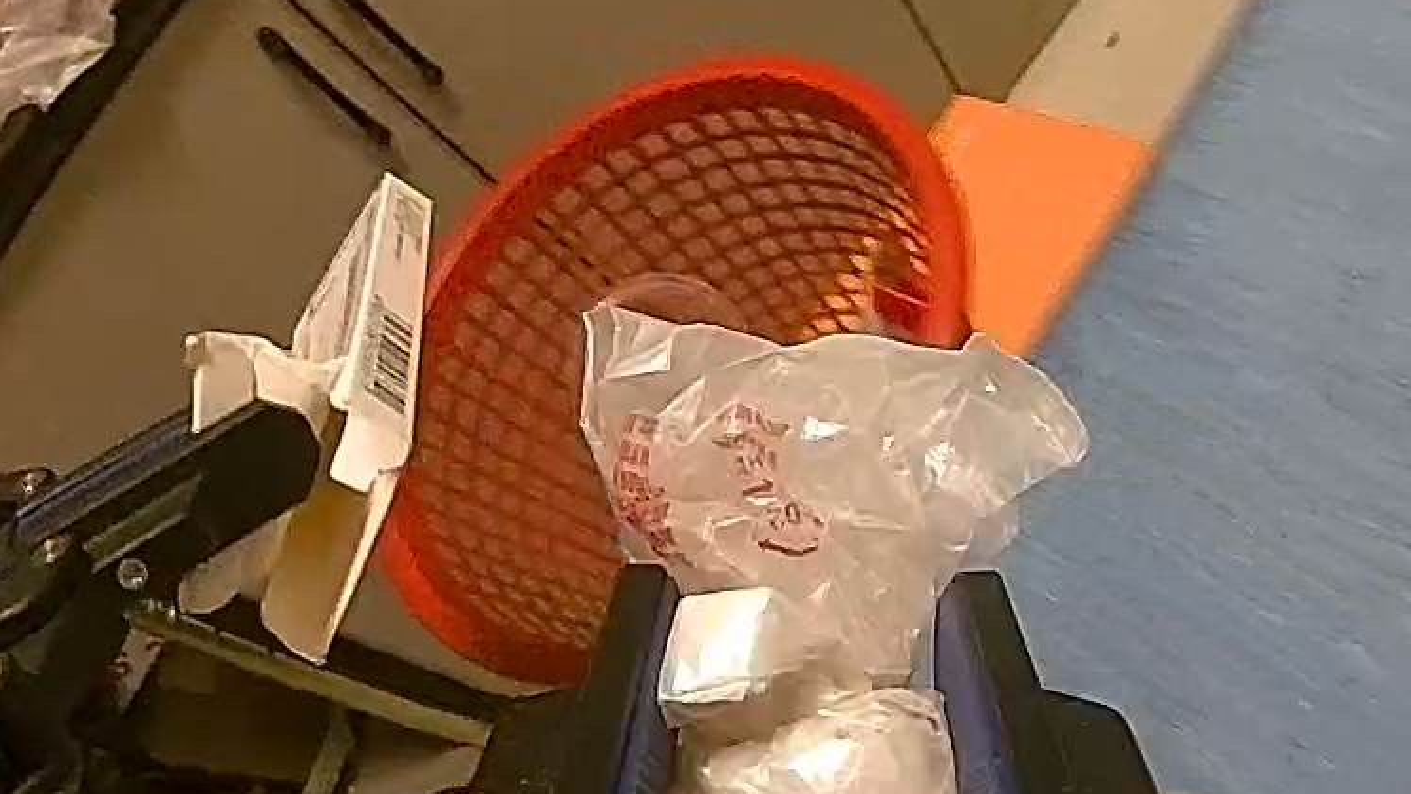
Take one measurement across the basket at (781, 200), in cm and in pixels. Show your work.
Real size: about 20.6 cm
Edge pixels: (385, 564), (901, 109)
Size in pixels = sqrt((901 - 385)^2 + (564 - 109)^2) = 688 px
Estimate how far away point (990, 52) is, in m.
1.221
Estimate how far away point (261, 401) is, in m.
0.174
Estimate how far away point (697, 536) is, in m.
0.127
